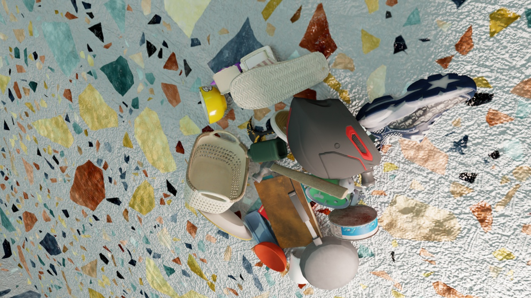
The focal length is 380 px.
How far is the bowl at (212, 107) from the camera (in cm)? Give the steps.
Edge pixels: (205, 85), (216, 122)
Physical span ≈ 11.7 cm
Span in the image = sqrt((216 - 205)^2 + (122 - 85)^2) = 39 px
Distance = focal length * physical span / span in the image = 380 * 11.7 / 39 = 114.0 cm
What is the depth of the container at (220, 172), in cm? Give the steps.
Edge pixels: (216, 130), (216, 213)
Physical span ≈ 25.7 cm
Span in the image = 213 - 130 = 83 px
Distance = focal length * physical span / span in the image = 380 * 25.7 / 83 = 117.7 cm
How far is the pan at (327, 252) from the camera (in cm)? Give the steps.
Edge pixels: (288, 194), (358, 260)
Physical span ≈ 27.6 cm
Span in the image = sqrt((358 - 288)^2 + (260 - 194)^2) = 96 px
Distance = focal length * physical span / span in the image = 380 * 27.6 / 96 = 109.2 cm
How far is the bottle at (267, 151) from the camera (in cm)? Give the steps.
Edge pixels: (247, 155), (286, 147)
Physical span ≈ 11.8 cm
Span in the image = sqrt((286 - 247)^2 + (155 - 147)^2) = 40 px
Distance = focal length * physical span / span in the image = 380 * 11.8 / 40 = 112.1 cm
